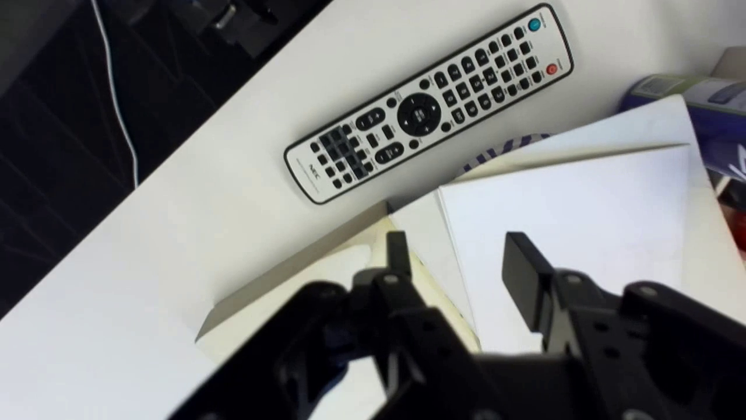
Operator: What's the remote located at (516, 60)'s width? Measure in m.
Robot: Approximately 0.049m.
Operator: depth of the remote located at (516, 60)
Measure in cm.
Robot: Approximately 29.2cm.
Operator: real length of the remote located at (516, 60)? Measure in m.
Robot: Approximately 0.212m.
